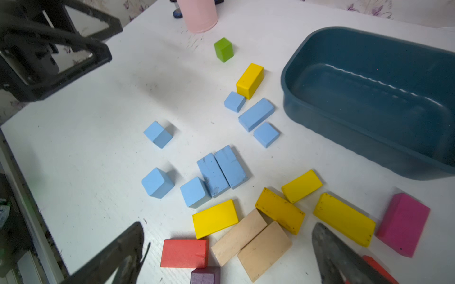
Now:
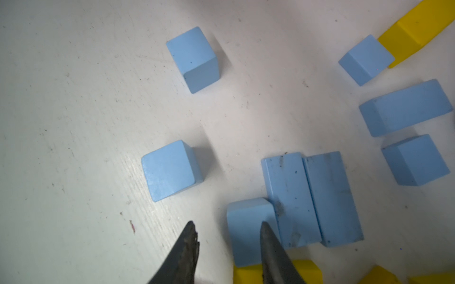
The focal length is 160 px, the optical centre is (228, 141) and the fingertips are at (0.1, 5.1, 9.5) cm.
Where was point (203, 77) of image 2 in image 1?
[163, 139]
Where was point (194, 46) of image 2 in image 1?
[154, 128]
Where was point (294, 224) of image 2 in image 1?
[214, 183]
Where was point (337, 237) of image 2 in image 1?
[235, 181]
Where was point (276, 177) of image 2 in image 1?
[203, 167]
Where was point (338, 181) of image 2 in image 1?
[230, 157]
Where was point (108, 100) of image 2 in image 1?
[123, 168]
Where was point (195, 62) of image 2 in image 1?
[156, 135]
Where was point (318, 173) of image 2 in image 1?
[221, 157]
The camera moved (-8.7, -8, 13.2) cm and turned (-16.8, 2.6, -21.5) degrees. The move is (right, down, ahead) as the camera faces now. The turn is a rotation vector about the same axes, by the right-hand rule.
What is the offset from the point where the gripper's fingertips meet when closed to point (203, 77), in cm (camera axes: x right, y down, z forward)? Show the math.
In image 1: (163, 139)
Lens distortion: small
With the camera's turn undone = (163, 139) rotated by (16.8, -2.6, 21.5) degrees = (164, 63)
Shift in x = 164 - 203 = -39 px
Pixels from centre = 164 - 228 = -64 px
Depth = (focal length × move right - pixels from centre × move ahead) / shift = (160 × (-8.7) - (-64) × 13.2) / (-39) = (-1392 - (-844.8)) / (-39) = -547.2 / (-39) = 14.0 cm
Right of the camera ≈ -2.2 cm
Down from the camera ≈ -5.2 cm
Offset = (right, down, depth) - fingertips = (-2.2, -5.2, 14.0) - (0.1, 5.1, 9.5) = (-2.3, -10.3, 4.5) cm
Between the fingers? no
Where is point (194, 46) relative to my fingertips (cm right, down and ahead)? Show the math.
In image 1: (154, 128)
Lens distortion: small
With the camera's turn undone = (154, 128) rotated by (16.8, -2.6, 21.5) degrees = (158, 46)
Shift in x = 158 - 194 = -36 px
Pixels from centre = 158 - 228 = -70 px
Depth = (focal length × move right - pixels from centre × move ahead) / shift = (160 × (-8.7) - (-70) × 13.2) / (-36) = (-1392 - (-924)) / (-36) = -468 / (-36) = 13.0 cm
Right of the camera ≈ -2.8 cm
Down from the camera ≈ -7.3 cm
Offset = (right, down, depth) - fingertips = (-2.8, -7.3, 13.0) - (0.1, 5.1, 9.5) = (-2.9, -12.4, 3.5) cm
Between the fingers? no
